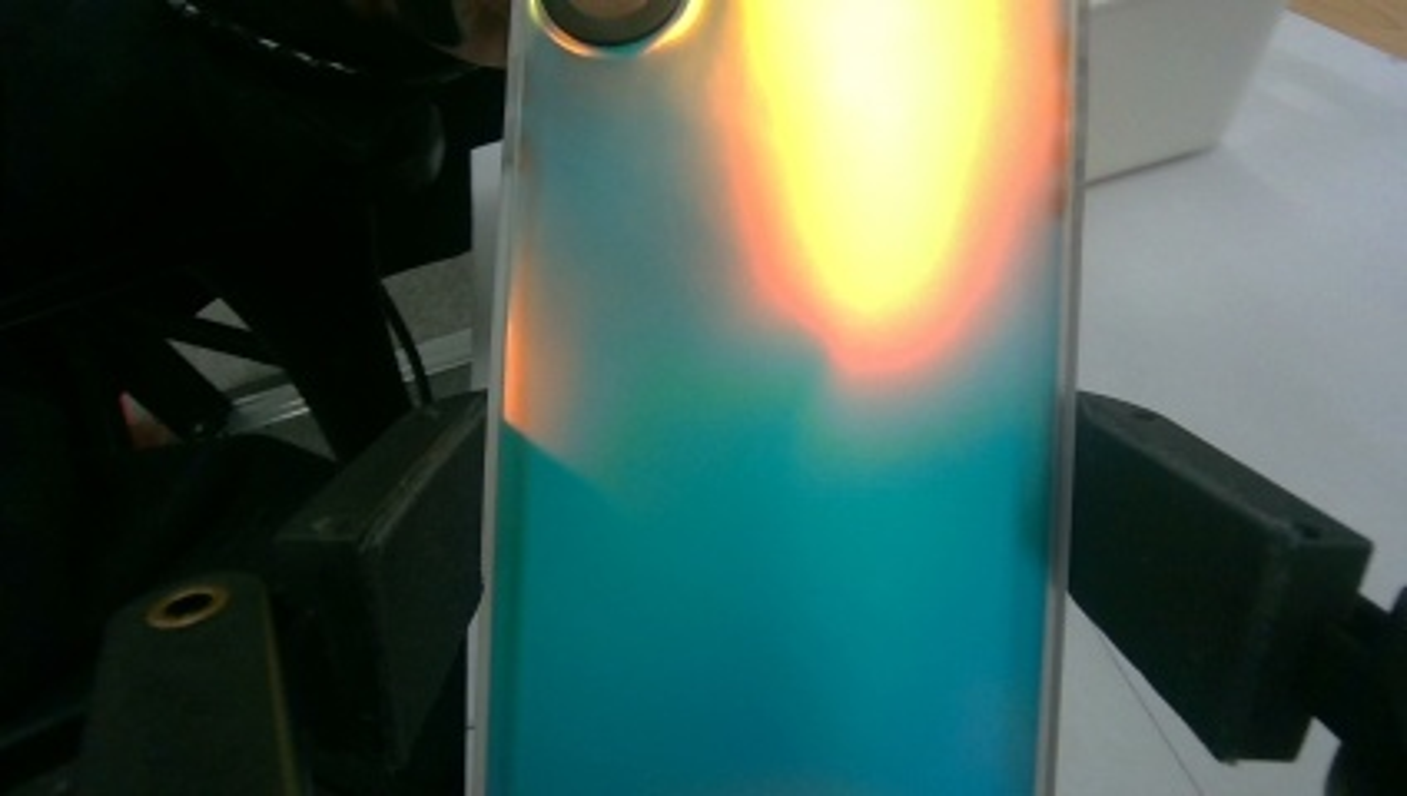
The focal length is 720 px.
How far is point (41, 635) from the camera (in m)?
0.27
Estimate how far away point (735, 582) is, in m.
0.08
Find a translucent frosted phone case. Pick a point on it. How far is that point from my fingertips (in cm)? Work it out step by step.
Where the fingertips would meet: pixel (759, 439), depth ≈ 11.2 cm
Translucent frosted phone case: pixel (778, 389), depth ≈ 8.0 cm
Ahead = object depth − fingertip depth = 8.0 − 11.2 = -3.2 cm
Right of the fingertips ≈ 0.0 cm
Down from the fingertips ≈ -0.7 cm
Straight-line distance = √(ahead² + right² + down²) = √((-3.2)² + 0.0² + (-0.7)²) = 3.3 cm
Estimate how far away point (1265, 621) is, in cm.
6.3
